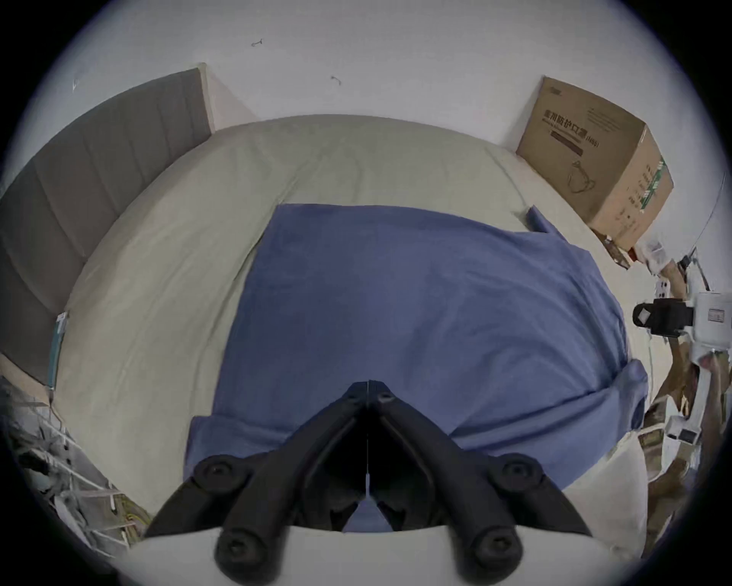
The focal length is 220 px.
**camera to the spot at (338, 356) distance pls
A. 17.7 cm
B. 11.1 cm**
A.

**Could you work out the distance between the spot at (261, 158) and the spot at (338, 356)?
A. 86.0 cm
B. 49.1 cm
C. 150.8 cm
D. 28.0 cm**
B.

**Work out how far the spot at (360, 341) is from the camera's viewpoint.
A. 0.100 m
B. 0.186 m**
B.

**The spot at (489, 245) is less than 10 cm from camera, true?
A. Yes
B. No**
B.

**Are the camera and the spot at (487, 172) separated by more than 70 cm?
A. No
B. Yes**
A.

